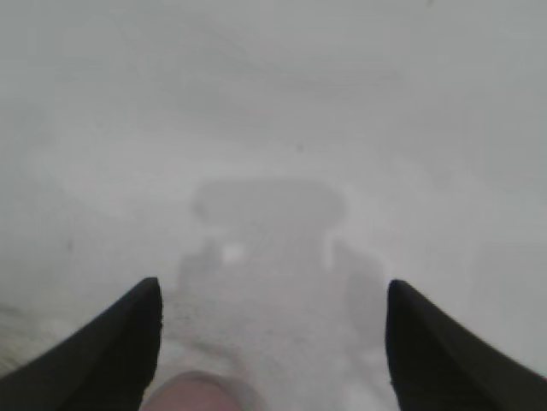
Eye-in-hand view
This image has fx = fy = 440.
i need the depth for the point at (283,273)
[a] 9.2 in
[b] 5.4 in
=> a
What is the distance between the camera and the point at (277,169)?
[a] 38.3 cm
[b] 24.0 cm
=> b
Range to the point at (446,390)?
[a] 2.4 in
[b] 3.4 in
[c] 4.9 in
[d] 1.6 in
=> b
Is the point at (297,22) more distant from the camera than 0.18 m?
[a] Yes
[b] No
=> a
